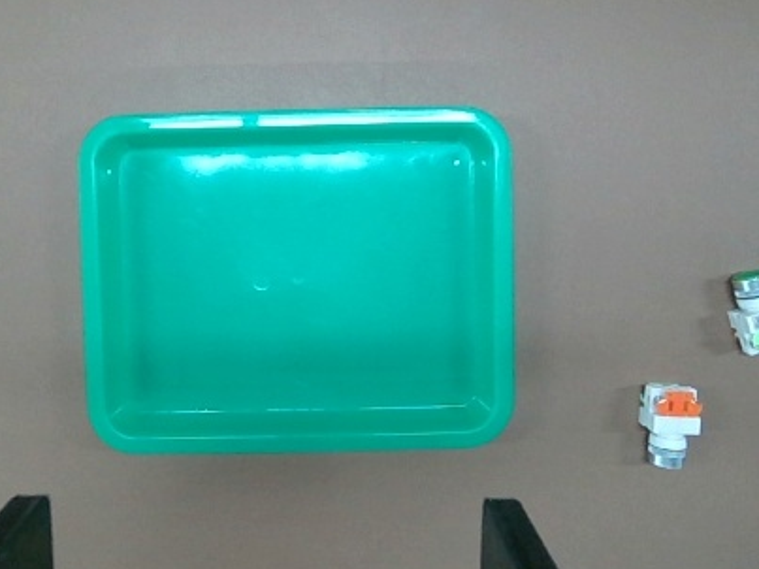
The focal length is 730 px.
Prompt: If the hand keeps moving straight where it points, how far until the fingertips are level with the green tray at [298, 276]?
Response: Along where the gripper points, the separation between its tips and the green tray at [298, 276] is 0.427 meters.

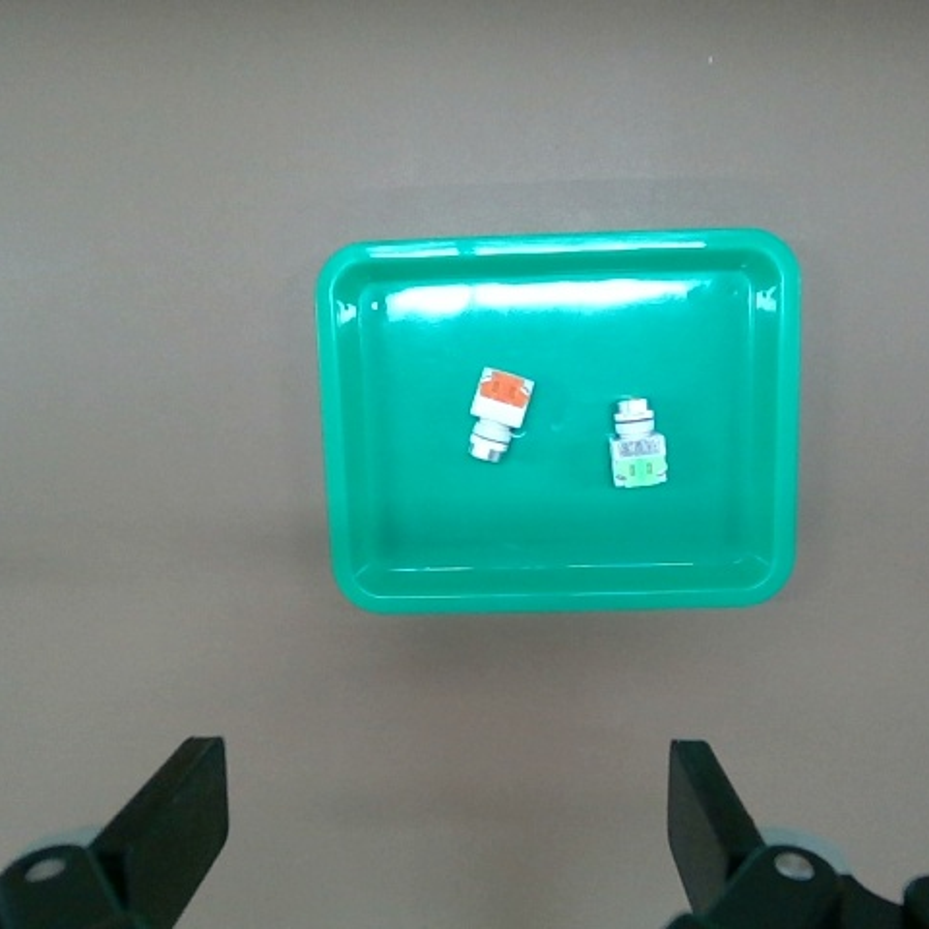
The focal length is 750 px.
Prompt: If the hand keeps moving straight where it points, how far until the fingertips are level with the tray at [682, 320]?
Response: Along where the gripper points, the separation between its tips and the tray at [682, 320] is 0.389 meters.

